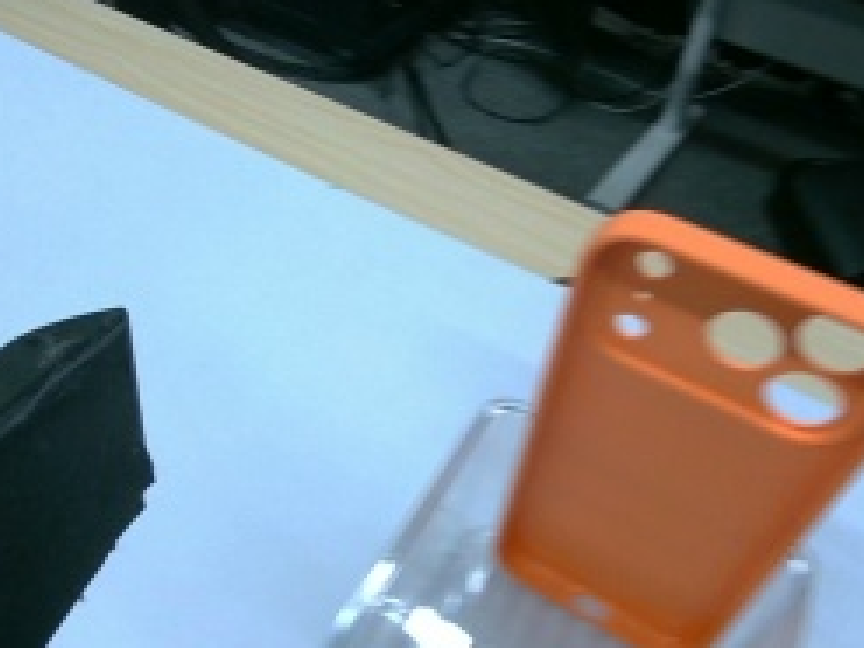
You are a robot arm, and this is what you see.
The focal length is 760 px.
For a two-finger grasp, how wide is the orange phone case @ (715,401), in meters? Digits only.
0.076

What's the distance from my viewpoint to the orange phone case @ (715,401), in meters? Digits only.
0.189

